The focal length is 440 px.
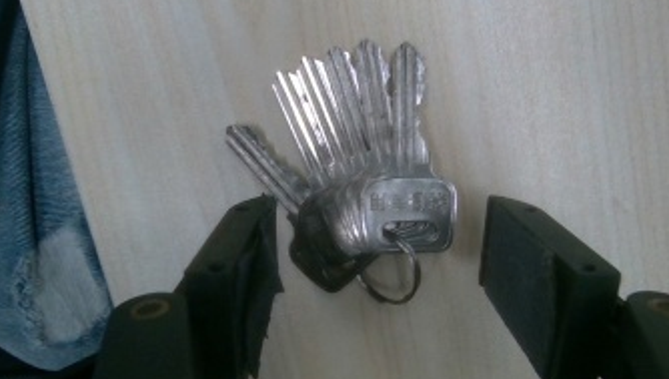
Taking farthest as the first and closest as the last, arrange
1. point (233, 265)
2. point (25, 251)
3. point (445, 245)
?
point (25, 251) → point (445, 245) → point (233, 265)

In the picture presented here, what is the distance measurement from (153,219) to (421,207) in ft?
0.258

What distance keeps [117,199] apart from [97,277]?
0.236 feet

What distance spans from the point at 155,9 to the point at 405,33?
6.6 cm

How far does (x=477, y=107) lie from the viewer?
11.4cm

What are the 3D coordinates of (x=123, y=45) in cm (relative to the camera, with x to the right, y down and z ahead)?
(-5.8, -3.9, 12.0)

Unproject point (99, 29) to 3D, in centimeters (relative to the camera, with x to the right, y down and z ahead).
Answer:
(-6.4, -4.4, 11.9)

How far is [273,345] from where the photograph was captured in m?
0.136

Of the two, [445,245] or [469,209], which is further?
[469,209]

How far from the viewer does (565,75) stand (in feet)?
0.361

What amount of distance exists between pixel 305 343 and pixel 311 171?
0.055 m

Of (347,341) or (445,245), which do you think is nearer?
(445,245)

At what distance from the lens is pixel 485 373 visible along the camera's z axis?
131 mm

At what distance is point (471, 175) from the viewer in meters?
0.118

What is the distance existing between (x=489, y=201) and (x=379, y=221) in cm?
3.0

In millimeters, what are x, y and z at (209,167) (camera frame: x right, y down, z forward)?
(-36, -6, 125)

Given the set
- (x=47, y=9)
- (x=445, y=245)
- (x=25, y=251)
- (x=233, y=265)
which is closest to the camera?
(x=233, y=265)

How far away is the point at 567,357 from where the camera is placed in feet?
0.230

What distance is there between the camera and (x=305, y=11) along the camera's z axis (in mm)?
113

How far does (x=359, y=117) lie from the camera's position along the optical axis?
0.375ft

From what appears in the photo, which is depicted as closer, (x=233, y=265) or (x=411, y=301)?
(x=233, y=265)

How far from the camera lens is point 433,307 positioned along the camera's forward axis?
128 mm
